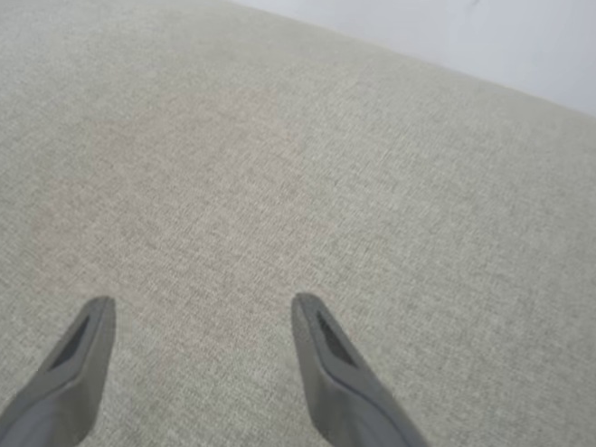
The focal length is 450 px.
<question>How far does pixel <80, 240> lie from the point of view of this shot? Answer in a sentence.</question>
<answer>The distance from the camera to pixel <80, 240> is 17.1 cm.</answer>
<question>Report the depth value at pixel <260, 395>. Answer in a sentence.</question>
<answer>From the viewpoint of this photo, pixel <260, 395> is 13.9 cm away.</answer>
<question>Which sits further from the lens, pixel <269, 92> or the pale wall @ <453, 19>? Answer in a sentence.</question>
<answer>Ranking the pale wall @ <453, 19> and pixel <269, 92> by depth, the farther comes out as the pale wall @ <453, 19>.</answer>
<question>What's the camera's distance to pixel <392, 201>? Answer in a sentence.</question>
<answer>The camera's distance to pixel <392, 201> comes out to 21.3 cm.</answer>
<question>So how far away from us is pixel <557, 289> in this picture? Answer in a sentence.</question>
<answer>The camera is separated from pixel <557, 289> by 19.2 cm.</answer>
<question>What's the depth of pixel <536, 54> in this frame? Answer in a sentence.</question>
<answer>In camera coordinates, pixel <536, 54> has a depth of 46.8 cm.</answer>
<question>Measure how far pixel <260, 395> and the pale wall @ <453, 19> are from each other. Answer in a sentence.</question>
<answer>In the real scene, pixel <260, 395> and the pale wall @ <453, 19> are separated by 45.0 cm, point to point.</answer>
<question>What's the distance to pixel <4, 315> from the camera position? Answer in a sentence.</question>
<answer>Measured from the camera, pixel <4, 315> is 14.5 cm away.</answer>
